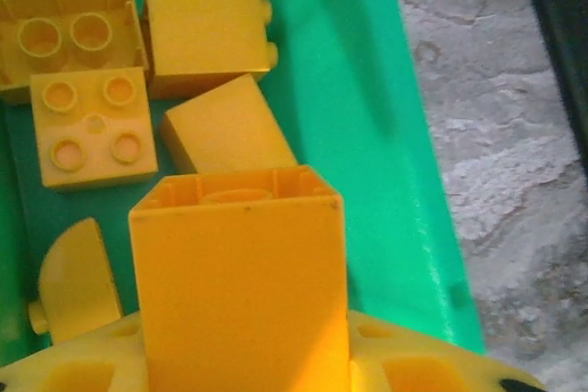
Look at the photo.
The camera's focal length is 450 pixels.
(1) How should the jaws travel relative to themselves to get to the yellow brick at (222, 131)?
Solution: It's 0.8 cm left, 2.1 cm up and 6.6 cm forward.
(2) lateral delta fingertips to the yellow lego at (81, 26)
Solution: Roughly 5.5 cm left for the yellow lego at (81, 26).
(3) Would the gripper still be short of the yellow lego at (81, 26) after advancing 3.4 cm in the direction it points? True or false?
Solution: true
(4) up or down in the picture so the gripper points at the yellow lego at (81, 26)
Solution: Move up in the image.
